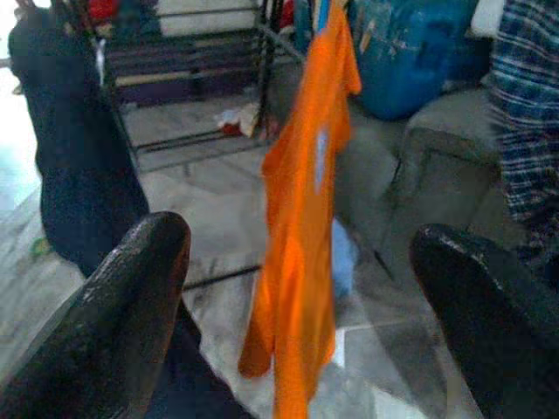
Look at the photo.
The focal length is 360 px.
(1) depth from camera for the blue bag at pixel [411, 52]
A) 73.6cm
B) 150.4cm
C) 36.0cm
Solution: A)
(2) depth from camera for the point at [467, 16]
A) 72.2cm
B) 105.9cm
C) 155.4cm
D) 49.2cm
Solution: A)
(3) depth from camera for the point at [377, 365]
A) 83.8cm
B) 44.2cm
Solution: A)
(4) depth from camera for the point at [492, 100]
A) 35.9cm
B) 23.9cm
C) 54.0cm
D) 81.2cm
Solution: A)
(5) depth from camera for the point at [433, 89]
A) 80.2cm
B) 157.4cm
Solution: A)
